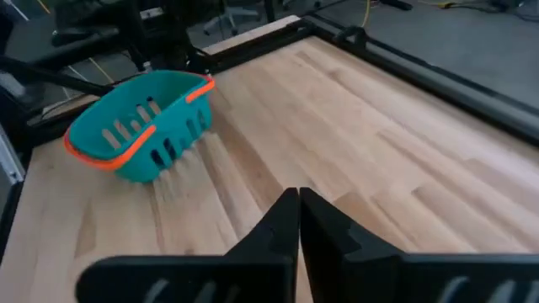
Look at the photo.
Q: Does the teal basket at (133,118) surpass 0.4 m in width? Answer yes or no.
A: no
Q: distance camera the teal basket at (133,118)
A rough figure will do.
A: The depth is 21 in.
